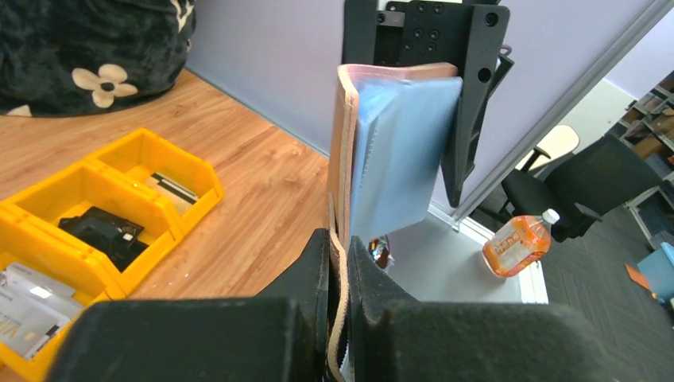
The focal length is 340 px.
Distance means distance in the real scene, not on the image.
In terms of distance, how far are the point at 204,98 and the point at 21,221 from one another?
53.4 cm

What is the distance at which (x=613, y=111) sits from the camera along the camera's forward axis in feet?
10.70

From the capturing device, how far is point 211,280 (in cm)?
54.1

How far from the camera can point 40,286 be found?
16.83 inches

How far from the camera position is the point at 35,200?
0.45m

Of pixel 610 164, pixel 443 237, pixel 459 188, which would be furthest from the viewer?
pixel 610 164

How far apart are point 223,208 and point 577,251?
3.28 meters

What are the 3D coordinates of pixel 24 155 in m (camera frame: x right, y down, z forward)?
(-0.516, -0.063, 0.549)

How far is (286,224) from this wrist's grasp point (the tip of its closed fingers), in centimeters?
55.2

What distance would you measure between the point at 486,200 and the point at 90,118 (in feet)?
8.72

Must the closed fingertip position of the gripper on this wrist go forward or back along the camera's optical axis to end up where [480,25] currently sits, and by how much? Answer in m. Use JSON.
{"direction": "forward", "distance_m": 0.047}

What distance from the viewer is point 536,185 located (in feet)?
7.91

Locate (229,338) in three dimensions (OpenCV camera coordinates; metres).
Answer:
(-0.011, 0.013, 0.032)

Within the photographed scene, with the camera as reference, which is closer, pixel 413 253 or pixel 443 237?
pixel 413 253

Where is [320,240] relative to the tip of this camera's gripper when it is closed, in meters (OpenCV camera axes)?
(-0.008, -0.002, -0.023)

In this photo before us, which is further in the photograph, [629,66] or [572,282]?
[629,66]

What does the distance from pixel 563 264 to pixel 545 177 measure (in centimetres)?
74.9

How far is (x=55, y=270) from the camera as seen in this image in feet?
1.42

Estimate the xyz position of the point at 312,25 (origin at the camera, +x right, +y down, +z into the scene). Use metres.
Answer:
(-0.073, -0.407, 0.826)

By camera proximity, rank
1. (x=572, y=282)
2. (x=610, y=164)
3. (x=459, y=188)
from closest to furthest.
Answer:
(x=459, y=188) → (x=610, y=164) → (x=572, y=282)

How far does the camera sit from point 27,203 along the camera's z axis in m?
0.44

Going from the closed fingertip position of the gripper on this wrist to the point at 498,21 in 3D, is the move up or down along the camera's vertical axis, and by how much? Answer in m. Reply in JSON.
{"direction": "up", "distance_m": 0.118}

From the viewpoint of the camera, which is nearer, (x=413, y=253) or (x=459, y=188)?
(x=459, y=188)

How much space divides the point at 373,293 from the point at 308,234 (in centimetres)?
62.3

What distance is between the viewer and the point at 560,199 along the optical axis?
2.28 metres

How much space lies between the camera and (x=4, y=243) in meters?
0.43

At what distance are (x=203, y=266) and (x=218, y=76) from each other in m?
0.64
